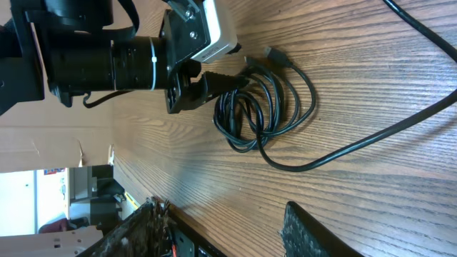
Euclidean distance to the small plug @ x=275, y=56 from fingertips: 0.24m
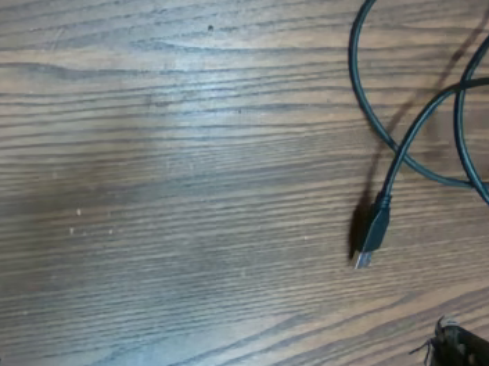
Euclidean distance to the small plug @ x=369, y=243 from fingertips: 0.19m
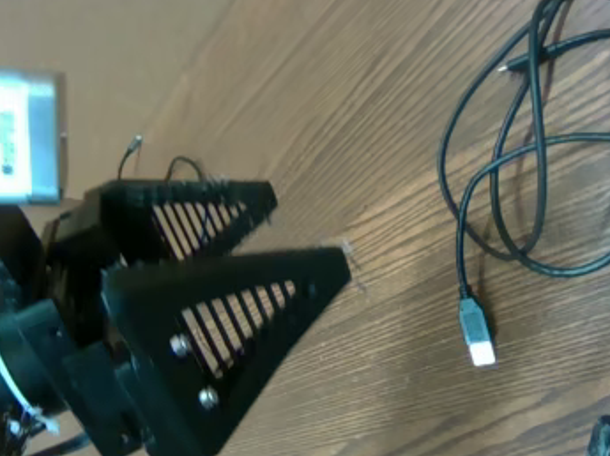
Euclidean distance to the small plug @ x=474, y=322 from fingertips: 0.27m
